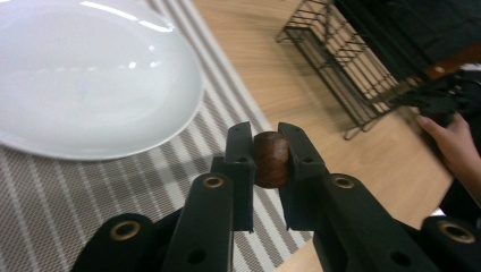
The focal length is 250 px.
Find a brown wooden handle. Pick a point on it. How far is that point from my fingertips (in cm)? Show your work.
Where the fingertips would meet: pixel (261, 152), depth ~ 11.4 cm
Brown wooden handle: pixel (270, 159), depth ~ 8.6 cm
Ahead = object depth - fingertip depth = 8.6 - 11.4 = -2.8 cm
Right of the fingertips ~ 0.1 cm
Down from the fingertips ~ 0.1 cm
Straight-line distance = sqrt(ahead**2 + right**2 + down**2) = sqrt((-2.8)**2 + 0.1**2 + 0.1**2) = 2.8 cm
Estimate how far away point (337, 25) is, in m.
0.603
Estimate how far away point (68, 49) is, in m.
0.222
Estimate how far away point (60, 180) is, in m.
0.170
